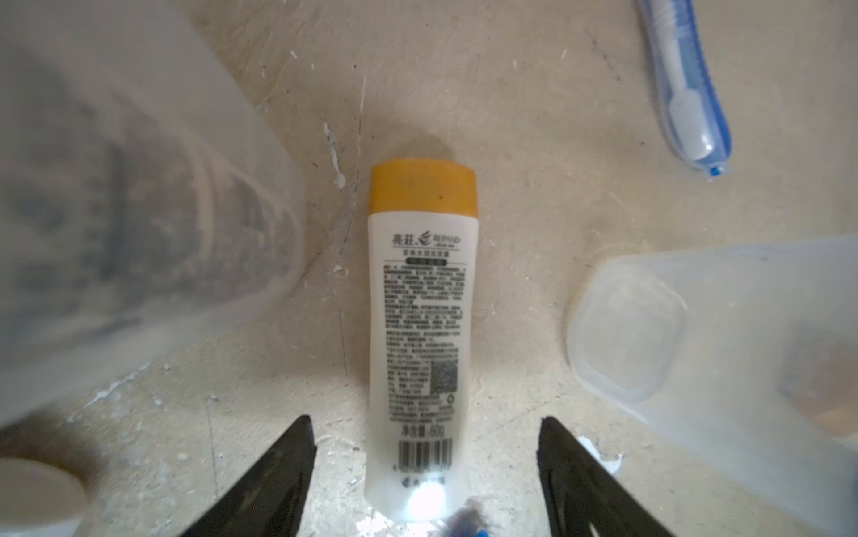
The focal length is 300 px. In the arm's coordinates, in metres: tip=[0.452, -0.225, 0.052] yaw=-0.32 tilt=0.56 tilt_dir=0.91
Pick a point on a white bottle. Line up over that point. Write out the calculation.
White bottle: at (422, 297)
Where the gripper would land: (422, 425)
Offset right in the image ~ 0.000 m
Offset up in the image ~ 0.040 m
Image right, in the arm's axes = (cos(yaw), sin(yaw)) = (cos(-0.32), sin(-0.32)) = (0.949, -0.315)
Image up, in the arm's axes = (-sin(yaw), cos(yaw)) = (0.315, 0.949)
Move = offset right * image right + offset up * image up = 0.000 * (0.949, -0.315) + 0.040 * (0.315, 0.949) = (0.013, 0.038) m
Goal = tip + move = (0.452, -0.225) + (0.013, 0.038) = (0.465, -0.187) m
Length of the move = sqrt(0.013**2 + 0.038**2) = 0.040 m
Lined up to begin with (within 0.02 m)? 0.040 >= 0.02, so no
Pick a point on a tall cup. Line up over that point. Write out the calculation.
Tall cup: at (697, 288)
Where the gripper would land: (422, 425)
Offset right in the image ~ 0.150 m
Offset up in the image ~ 0.041 m
Image right, in the arm's axes = (cos(yaw), sin(yaw)) = (cos(-0.32), sin(-0.32)) = (0.949, -0.315)
Image up, in the arm's axes = (-sin(yaw), cos(yaw)) = (0.315, 0.949)
Move = offset right * image right + offset up * image up = 0.150 * (0.949, -0.315) + 0.041 * (0.315, 0.949) = (0.155, -0.008) m
Goal = tip + move = (0.452, -0.225) + (0.155, -0.008) = (0.607, -0.233) m
Length of the move = sqrt(0.155**2 + (-0.008)**2) = 0.155 m
Lined up to begin with (within 0.02 m)? 0.155 >= 0.02, so no
